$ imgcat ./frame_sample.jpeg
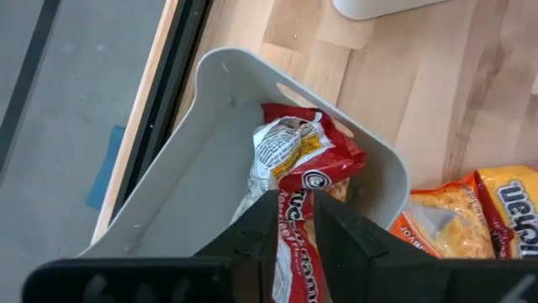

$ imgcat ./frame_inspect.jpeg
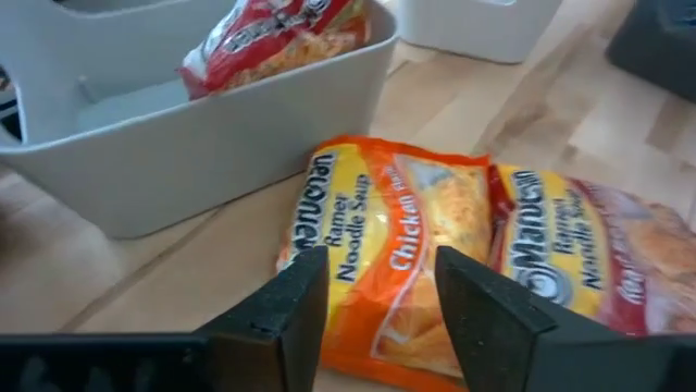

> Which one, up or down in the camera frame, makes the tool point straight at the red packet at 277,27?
up
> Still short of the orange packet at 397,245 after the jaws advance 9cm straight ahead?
nope
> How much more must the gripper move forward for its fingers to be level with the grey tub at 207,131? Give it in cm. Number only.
5.9
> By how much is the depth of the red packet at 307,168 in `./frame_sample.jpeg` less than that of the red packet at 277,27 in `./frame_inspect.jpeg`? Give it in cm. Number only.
3.2
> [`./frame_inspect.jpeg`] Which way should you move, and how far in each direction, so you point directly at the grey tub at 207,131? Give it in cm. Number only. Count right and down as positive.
-7.3, -3.1
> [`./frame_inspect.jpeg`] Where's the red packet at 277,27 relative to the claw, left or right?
left
